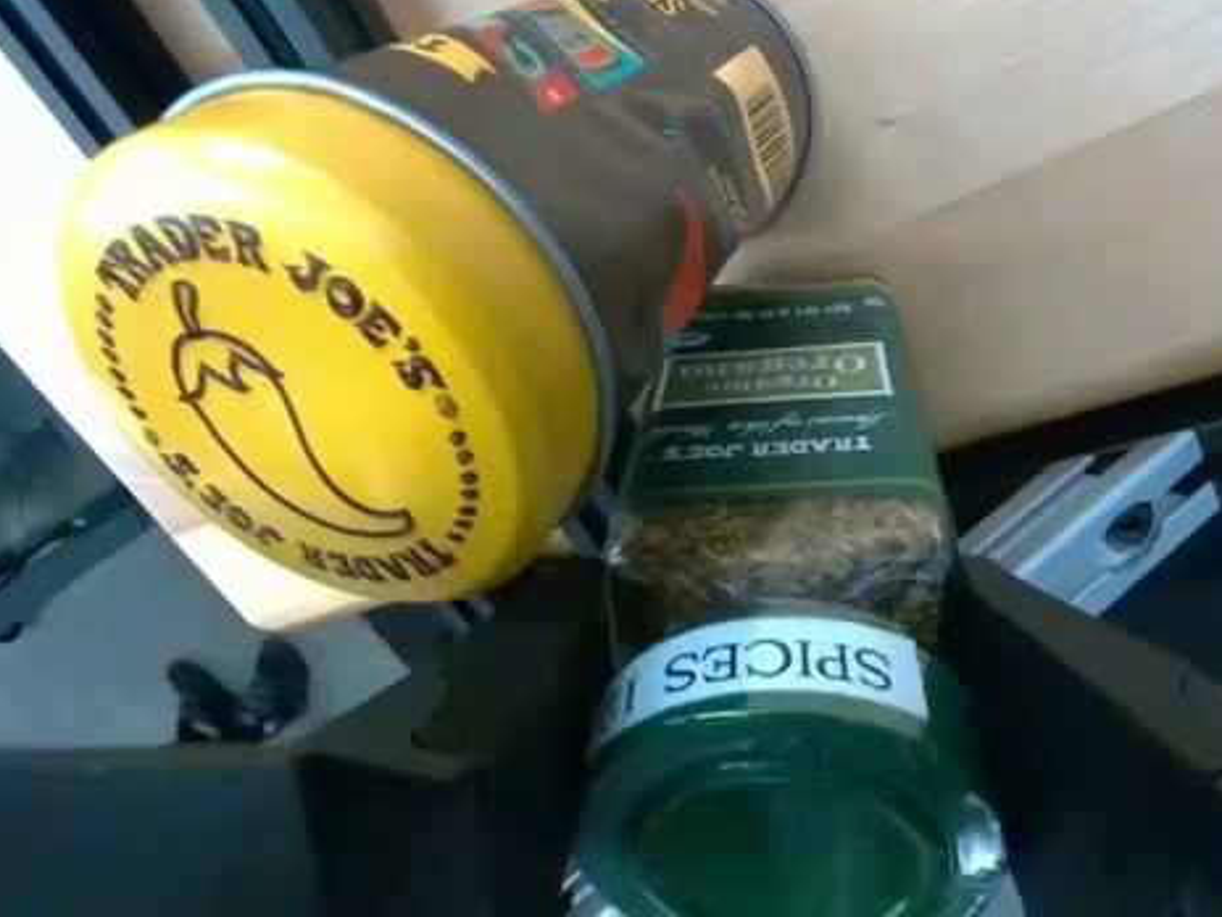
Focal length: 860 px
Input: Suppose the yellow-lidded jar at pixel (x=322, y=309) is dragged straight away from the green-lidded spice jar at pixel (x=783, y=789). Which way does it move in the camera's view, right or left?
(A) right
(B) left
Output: (B) left
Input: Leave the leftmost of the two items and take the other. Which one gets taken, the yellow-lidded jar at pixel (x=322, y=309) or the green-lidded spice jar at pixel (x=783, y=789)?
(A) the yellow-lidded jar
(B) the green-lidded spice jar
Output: (B) the green-lidded spice jar
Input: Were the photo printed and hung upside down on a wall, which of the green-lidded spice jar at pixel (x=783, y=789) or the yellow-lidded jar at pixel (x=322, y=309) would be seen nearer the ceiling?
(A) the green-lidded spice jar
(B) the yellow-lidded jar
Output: (A) the green-lidded spice jar
